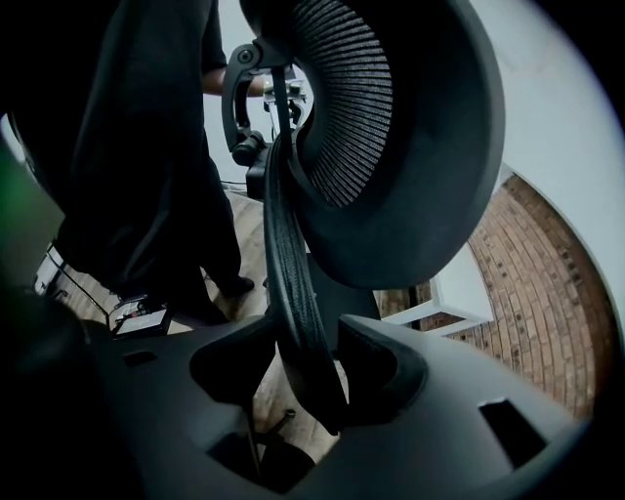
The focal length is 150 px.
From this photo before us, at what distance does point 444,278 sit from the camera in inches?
20.26

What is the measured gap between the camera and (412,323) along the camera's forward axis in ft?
3.885

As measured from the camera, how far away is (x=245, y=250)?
1218mm

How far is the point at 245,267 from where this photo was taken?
113.4cm

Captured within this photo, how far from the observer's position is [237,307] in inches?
37.64

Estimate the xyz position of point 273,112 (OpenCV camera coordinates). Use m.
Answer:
(-0.087, -0.317, 0.274)

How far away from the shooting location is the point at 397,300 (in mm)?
1342

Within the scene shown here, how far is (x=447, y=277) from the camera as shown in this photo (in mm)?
518

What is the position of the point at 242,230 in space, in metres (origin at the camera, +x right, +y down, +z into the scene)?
(-0.649, -0.148, 1.330)

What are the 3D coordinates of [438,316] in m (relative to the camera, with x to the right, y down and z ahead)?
(1.125, 0.619, 0.983)

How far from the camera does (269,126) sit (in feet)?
3.369

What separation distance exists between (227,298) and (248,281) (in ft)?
0.675

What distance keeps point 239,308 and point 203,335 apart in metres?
1.076

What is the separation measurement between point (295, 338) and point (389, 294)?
156.7 centimetres

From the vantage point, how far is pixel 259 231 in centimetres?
136.8
